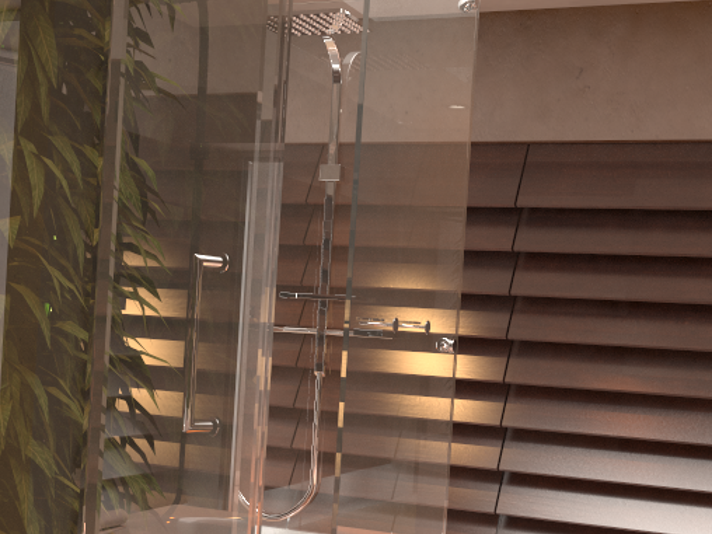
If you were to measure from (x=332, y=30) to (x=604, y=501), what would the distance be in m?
2.45

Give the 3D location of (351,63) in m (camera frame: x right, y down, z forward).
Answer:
(-0.02, -0.65, 4.07)

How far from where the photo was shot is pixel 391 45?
10.7ft

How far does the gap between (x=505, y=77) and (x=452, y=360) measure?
207 centimetres

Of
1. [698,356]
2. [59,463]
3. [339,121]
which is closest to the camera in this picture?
[59,463]

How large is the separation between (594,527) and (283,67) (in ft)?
13.7

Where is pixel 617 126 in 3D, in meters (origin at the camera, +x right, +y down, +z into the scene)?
(1.09, -0.58, 5.35)

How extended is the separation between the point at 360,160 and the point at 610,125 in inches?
99.6

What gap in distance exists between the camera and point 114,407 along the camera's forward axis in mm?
1153

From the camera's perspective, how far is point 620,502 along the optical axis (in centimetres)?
520

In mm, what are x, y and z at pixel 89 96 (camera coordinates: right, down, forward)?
(-250, -160, 1166)

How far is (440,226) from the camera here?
3.68 meters

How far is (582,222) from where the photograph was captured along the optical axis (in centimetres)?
537

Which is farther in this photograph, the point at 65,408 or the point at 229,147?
the point at 229,147

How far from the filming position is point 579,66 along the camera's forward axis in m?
5.43

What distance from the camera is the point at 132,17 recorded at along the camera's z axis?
45.9 inches

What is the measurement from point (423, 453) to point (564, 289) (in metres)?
1.87

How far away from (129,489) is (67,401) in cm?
11

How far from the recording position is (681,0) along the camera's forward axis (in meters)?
5.03

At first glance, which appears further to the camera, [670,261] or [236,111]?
[670,261]

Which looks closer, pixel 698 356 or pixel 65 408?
pixel 65 408

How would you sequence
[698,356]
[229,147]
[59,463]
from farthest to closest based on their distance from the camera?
[698,356]
[229,147]
[59,463]

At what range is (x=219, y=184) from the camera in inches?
52.4
